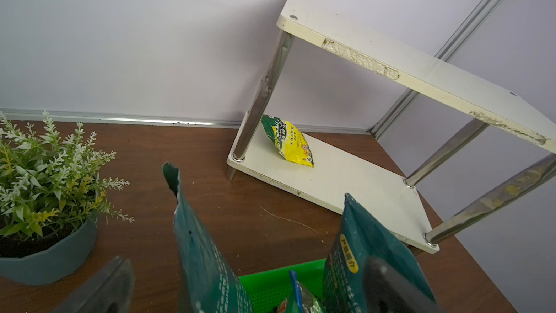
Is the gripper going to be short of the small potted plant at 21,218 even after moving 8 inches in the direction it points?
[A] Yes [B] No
[B] No
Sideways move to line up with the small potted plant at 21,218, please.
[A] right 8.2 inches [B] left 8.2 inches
[B] left 8.2 inches
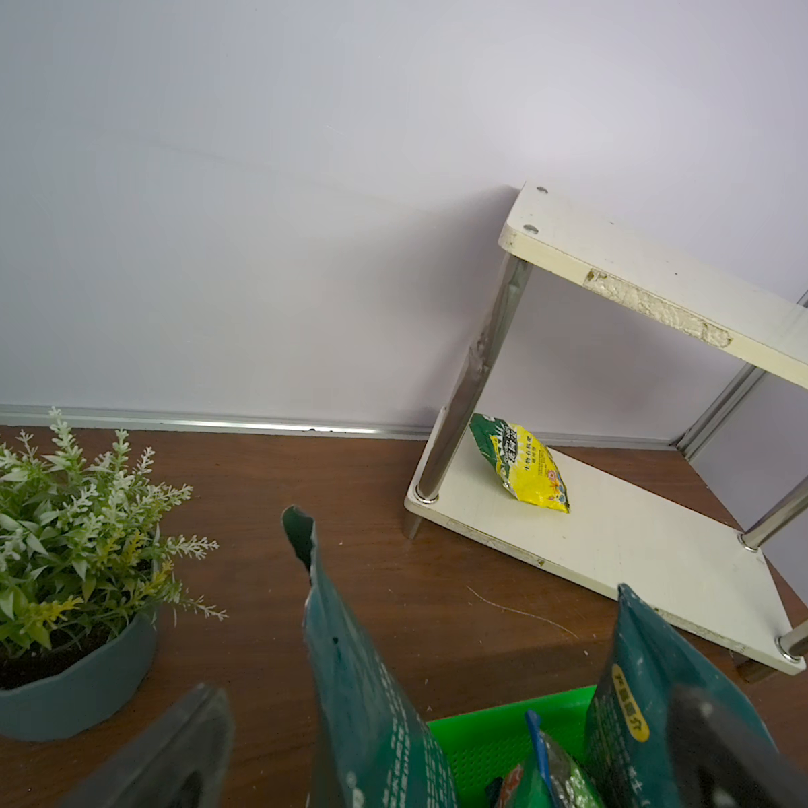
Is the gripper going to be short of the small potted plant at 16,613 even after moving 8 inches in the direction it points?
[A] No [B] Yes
[A] No
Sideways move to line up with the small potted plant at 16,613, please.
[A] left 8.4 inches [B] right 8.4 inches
[A] left 8.4 inches
